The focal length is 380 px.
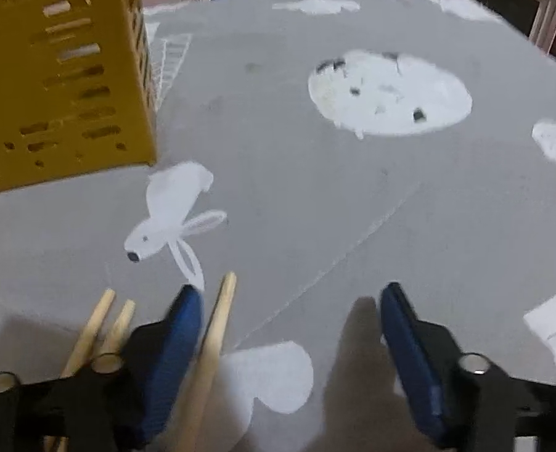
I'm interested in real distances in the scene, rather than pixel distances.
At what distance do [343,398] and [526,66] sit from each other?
1.051ft

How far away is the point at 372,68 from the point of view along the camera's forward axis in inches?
9.27

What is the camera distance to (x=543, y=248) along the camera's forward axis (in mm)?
149

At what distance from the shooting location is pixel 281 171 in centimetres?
17.4

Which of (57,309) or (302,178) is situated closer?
(57,309)

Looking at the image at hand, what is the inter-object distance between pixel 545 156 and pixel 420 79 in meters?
0.099

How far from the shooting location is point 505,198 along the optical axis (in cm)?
16.8

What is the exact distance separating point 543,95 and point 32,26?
1.101 ft

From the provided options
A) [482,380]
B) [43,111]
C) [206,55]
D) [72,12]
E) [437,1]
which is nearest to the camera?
[482,380]

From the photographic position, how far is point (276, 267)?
145 mm

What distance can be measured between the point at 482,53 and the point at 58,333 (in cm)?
35.2

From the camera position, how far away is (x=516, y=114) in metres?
0.215

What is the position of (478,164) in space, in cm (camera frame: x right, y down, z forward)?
(10.7, -3.1, 18.2)

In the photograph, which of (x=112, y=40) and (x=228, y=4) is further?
(x=228, y=4)

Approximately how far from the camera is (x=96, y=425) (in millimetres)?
58

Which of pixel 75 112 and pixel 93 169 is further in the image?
pixel 93 169

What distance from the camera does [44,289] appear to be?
0.434ft

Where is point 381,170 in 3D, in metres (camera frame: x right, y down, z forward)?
(0.050, -0.026, 0.177)

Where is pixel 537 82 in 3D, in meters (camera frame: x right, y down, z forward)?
(0.219, -0.116, 0.249)

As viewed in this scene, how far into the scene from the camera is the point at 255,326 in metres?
0.130

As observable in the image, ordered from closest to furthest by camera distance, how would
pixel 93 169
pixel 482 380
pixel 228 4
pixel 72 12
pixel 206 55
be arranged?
pixel 482 380 → pixel 72 12 → pixel 93 169 → pixel 206 55 → pixel 228 4

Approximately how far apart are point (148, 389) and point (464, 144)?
0.639 feet

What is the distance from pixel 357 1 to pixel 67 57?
0.285 meters
